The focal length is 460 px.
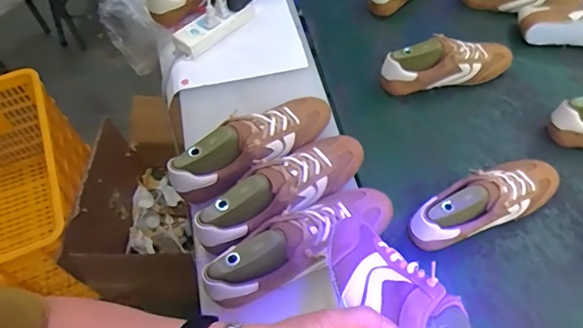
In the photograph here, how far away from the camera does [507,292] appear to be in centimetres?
61.8

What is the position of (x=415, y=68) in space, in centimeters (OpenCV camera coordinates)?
(22.0, -16.9, 78.2)

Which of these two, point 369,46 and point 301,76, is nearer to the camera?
point 301,76

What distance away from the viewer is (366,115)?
2.700ft

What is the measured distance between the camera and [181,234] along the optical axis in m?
1.536

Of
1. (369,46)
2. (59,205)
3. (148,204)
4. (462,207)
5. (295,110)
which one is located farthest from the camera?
(148,204)

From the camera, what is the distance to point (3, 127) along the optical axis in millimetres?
1589

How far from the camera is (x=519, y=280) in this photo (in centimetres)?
62.7

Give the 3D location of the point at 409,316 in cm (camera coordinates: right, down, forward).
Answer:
(9.3, 11.8, 35.0)

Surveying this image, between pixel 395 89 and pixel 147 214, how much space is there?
97.8 cm

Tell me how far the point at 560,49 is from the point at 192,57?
0.741 metres

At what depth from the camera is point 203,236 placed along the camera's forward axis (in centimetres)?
58.4

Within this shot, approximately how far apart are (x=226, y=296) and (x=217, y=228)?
82mm

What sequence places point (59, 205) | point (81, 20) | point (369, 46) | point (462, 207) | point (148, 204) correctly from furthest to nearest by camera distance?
point (81, 20) > point (148, 204) > point (59, 205) > point (369, 46) > point (462, 207)

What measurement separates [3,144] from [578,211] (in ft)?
5.631

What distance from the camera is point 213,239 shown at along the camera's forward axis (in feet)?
1.926

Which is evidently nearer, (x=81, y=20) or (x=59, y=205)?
(x=59, y=205)

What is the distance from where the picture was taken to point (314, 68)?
0.821m

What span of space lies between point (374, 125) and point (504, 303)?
0.362 metres

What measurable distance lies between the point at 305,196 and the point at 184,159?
16.8cm

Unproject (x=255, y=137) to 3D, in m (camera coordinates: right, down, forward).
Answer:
(-0.046, -0.037, 0.629)

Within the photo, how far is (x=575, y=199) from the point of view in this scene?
68.9 centimetres

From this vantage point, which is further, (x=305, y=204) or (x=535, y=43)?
(x=535, y=43)
